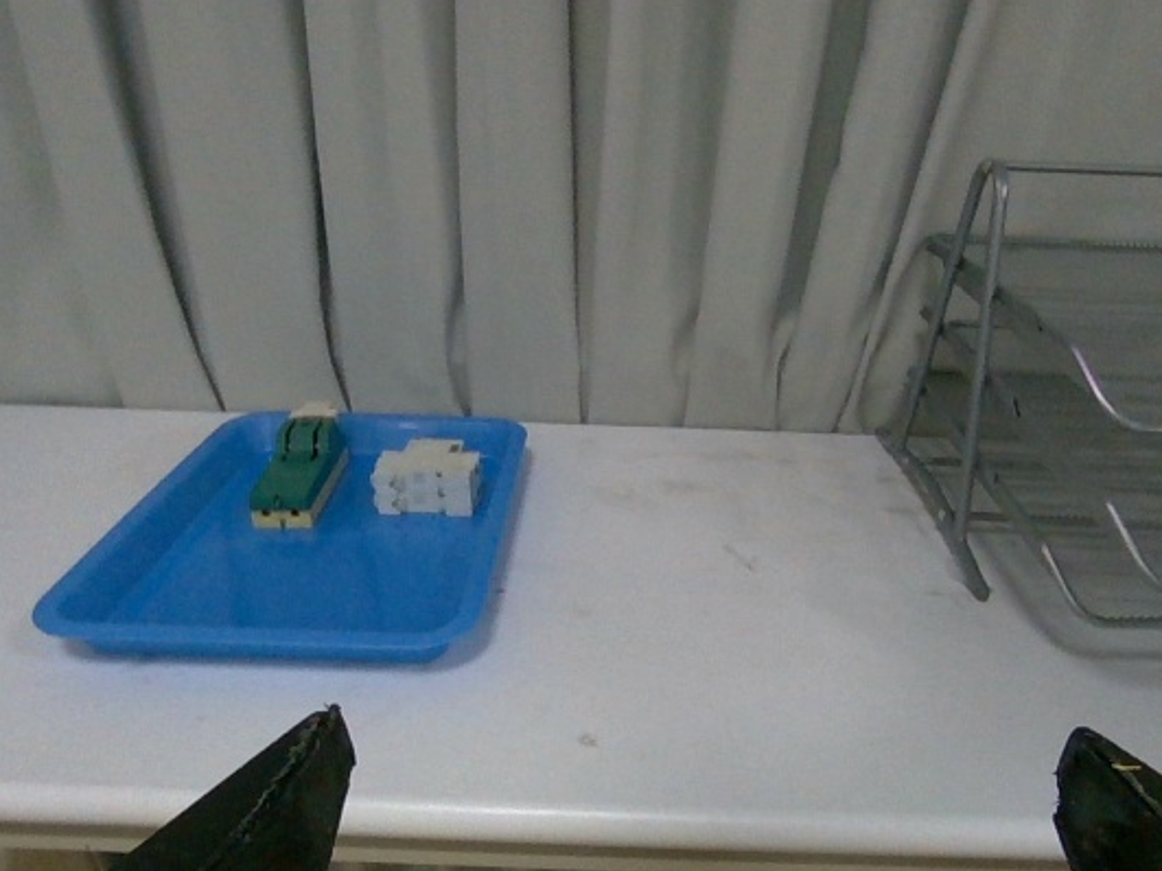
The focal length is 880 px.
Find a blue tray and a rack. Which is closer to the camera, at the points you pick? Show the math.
Blue tray: at (182, 578), depth ≈ 59.6 cm
Rack: at (1058, 357), depth ≈ 50.4 cm
Compare the depths: 50.4 < 59.6
Answer: rack
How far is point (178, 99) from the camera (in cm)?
66.8
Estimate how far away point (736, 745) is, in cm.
47.4
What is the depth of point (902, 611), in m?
0.58
